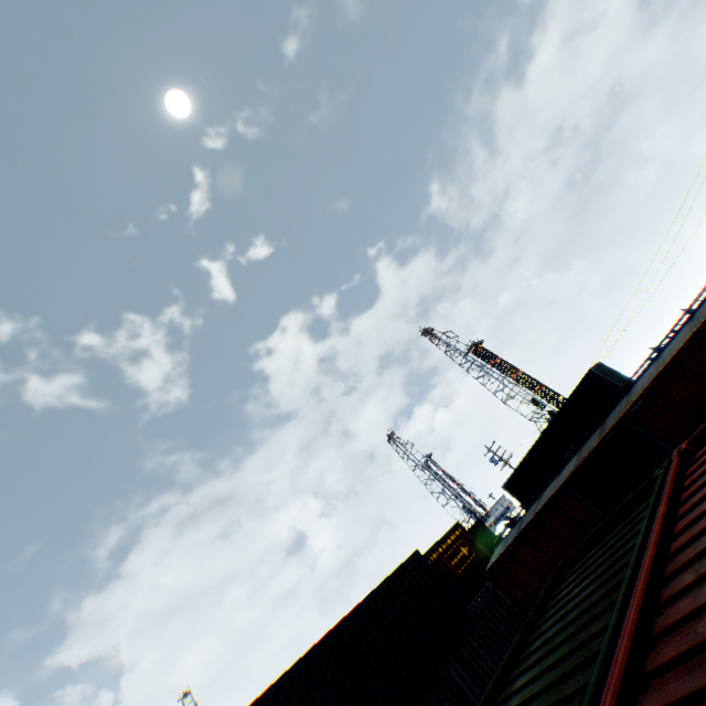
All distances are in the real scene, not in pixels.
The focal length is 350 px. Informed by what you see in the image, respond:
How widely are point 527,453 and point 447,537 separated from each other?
36.5ft

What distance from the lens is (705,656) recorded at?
5.61ft

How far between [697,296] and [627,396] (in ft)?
9.52

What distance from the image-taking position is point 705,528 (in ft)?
8.54

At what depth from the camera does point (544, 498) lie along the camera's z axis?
36.9ft

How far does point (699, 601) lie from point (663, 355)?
8900 mm

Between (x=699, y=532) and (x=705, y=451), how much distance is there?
1784 mm

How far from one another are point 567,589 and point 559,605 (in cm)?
30

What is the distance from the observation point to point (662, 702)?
1.71 metres

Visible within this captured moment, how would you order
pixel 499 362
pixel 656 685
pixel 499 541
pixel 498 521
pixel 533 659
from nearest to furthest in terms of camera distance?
pixel 656 685
pixel 533 659
pixel 499 541
pixel 499 362
pixel 498 521

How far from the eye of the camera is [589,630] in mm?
3059

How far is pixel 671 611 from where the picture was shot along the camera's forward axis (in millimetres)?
2189

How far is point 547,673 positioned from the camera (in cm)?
325

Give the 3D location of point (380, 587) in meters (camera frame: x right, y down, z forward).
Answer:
(1.09, 9.48, 14.28)

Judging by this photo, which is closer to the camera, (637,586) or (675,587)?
(675,587)

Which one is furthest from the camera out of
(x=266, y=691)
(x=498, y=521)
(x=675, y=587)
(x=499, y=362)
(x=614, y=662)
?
(x=498, y=521)

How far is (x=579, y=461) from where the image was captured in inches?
391

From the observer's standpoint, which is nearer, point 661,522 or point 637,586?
point 637,586

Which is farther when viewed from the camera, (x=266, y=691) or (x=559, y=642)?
(x=266, y=691)

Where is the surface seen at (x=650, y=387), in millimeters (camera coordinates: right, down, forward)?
(7132, 834, 8469)

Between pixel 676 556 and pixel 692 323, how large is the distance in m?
7.96

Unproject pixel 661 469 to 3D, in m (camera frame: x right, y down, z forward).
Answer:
(3.73, 1.41, 4.27)

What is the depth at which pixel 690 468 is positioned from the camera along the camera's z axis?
3.83 metres
